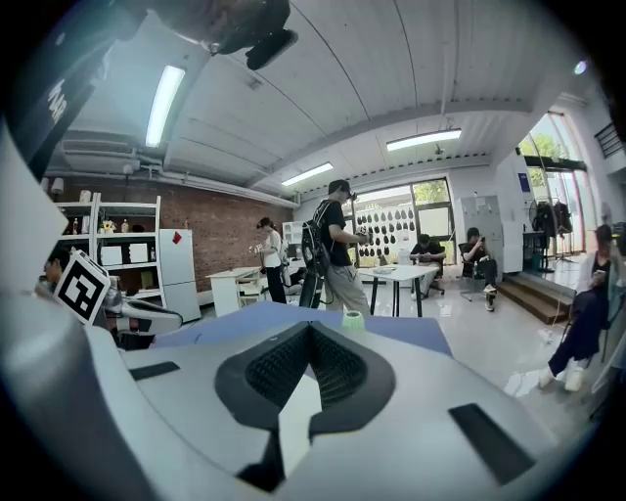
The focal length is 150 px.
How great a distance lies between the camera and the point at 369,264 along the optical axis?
4128 millimetres

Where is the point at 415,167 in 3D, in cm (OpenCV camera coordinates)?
(253.7, -193.8, 292.1)

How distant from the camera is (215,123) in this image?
154.4 centimetres

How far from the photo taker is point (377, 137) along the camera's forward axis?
214.5 centimetres

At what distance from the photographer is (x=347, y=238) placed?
3.851 feet

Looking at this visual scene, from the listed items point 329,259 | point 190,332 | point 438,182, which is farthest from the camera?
point 438,182

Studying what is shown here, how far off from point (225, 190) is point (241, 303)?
2.449m

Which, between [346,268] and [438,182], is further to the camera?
[438,182]

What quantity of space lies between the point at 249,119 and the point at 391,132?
2296 mm

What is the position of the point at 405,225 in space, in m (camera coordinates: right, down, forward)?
(2.475, -0.564, 3.491)

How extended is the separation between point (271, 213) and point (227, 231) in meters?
1.531

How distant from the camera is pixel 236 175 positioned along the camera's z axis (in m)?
3.167

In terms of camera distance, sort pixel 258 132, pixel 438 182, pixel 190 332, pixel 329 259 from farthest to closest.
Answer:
pixel 438 182 → pixel 258 132 → pixel 329 259 → pixel 190 332

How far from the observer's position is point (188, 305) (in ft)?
6.359

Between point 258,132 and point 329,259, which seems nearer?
point 329,259

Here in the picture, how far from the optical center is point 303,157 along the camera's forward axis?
2.467 meters

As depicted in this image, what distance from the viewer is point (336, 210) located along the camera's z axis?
46.63 inches

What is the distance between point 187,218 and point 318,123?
3.025 metres

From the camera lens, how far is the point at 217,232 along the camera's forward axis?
10.032 feet

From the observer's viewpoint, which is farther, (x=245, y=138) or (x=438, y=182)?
(x=438, y=182)

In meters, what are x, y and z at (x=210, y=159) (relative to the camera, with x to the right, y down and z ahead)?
(-2.005, -1.733, 2.352)

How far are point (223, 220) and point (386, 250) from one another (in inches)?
168.17

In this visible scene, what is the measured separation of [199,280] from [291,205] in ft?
11.231
